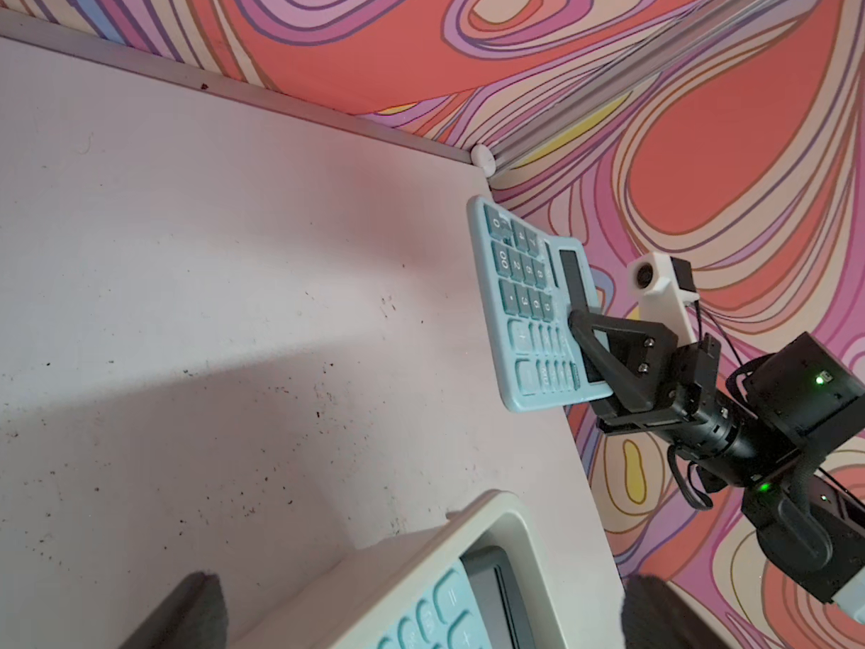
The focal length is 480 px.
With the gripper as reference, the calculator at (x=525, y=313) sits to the right.
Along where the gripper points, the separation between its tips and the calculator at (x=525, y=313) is 7 in.
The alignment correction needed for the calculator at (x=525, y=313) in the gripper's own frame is 2 in to the right and 1 in down.
